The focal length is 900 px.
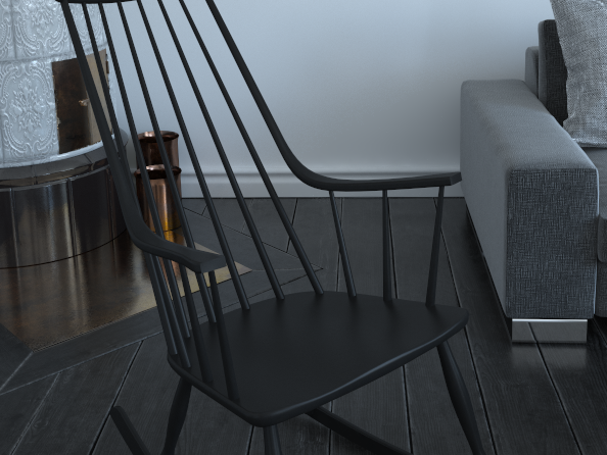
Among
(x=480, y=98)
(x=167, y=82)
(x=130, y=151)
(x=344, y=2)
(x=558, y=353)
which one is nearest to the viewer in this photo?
(x=167, y=82)

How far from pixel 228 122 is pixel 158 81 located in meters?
0.31

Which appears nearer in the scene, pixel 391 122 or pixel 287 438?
pixel 287 438

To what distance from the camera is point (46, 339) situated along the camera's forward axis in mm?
2509

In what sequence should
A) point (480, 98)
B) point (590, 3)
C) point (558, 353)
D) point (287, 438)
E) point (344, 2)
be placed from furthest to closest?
point (344, 2) → point (480, 98) → point (590, 3) → point (558, 353) → point (287, 438)

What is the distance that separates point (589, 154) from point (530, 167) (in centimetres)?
51

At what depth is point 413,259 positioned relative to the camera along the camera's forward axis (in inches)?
117

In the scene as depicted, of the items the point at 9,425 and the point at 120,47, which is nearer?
the point at 9,425

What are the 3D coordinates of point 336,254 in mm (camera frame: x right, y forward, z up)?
(107, 3011, -84)

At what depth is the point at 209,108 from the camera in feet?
11.3

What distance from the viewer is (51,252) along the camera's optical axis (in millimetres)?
2985

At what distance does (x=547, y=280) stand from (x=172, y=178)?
3.39 feet

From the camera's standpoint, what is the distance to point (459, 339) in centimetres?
248

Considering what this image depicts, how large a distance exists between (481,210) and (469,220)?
1.66 feet

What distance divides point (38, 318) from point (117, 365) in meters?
0.38

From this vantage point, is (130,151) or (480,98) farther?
(130,151)

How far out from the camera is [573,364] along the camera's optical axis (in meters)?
2.35

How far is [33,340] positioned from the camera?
2505mm

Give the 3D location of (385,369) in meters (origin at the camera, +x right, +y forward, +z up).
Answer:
(0.14, 1.57, -0.23)

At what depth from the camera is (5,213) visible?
2889mm

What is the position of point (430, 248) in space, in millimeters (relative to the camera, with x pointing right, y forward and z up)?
(416, 3039, -63)

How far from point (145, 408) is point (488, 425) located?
2.58 feet

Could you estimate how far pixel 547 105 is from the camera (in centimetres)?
294
